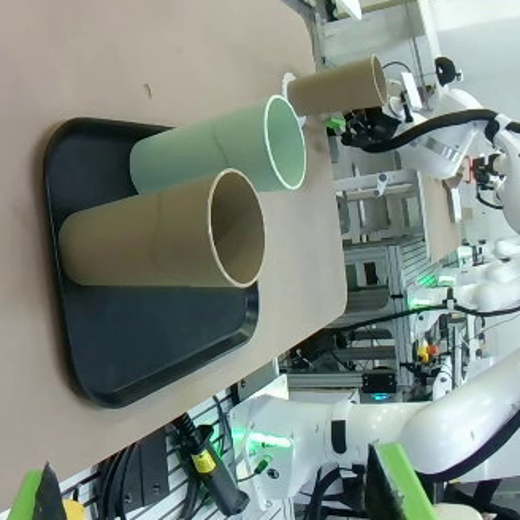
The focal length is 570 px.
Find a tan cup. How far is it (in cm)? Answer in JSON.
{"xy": [192, 232], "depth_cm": 38.7}
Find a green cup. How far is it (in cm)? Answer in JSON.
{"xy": [256, 140], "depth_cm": 47.7}
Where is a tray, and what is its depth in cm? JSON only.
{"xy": [132, 338], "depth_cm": 54.8}
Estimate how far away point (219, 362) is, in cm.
67.8
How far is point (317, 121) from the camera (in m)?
1.052
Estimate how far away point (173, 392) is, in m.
0.596
